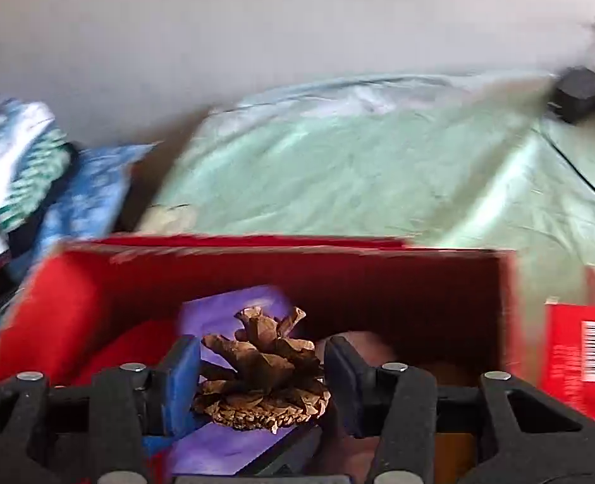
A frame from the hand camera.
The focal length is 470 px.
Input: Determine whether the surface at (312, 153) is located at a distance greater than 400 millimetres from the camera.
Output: yes
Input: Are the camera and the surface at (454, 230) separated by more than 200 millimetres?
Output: yes
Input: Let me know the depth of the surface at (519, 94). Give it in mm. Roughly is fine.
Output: 480
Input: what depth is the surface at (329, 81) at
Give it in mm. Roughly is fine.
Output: 582
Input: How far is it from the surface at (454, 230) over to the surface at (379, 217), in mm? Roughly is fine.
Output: 70
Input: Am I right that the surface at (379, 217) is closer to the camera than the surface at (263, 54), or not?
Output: yes
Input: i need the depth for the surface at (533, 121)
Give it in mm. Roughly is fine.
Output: 452
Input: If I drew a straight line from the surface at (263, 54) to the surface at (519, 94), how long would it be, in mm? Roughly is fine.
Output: 323
